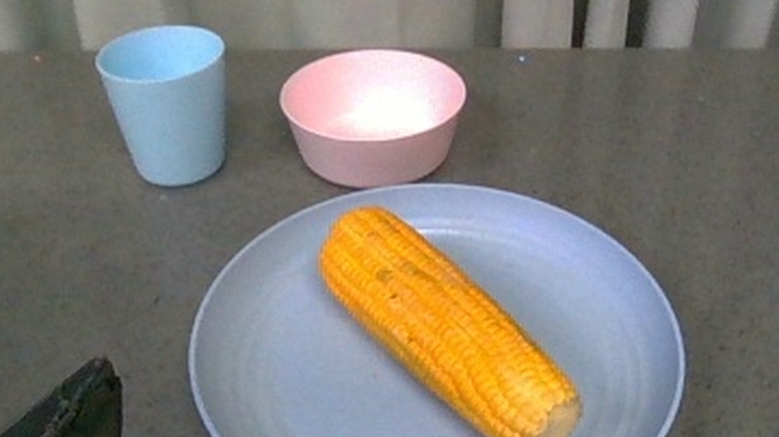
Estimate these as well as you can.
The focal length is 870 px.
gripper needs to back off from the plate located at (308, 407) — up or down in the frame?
up
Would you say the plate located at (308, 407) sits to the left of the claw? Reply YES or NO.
YES
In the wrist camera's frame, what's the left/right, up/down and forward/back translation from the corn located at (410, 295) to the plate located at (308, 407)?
left by 4.6 cm; down by 5.1 cm; forward by 0.0 cm
